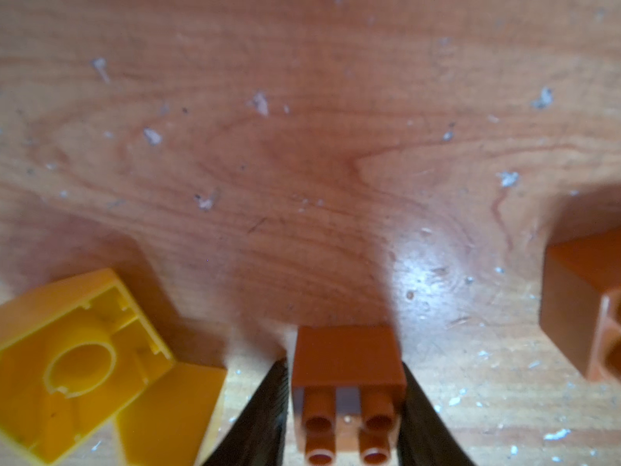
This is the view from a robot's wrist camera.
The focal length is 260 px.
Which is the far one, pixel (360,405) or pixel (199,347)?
pixel (199,347)
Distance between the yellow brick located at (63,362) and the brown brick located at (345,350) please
approx. 7.2 cm
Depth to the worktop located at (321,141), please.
approx. 6.3 cm
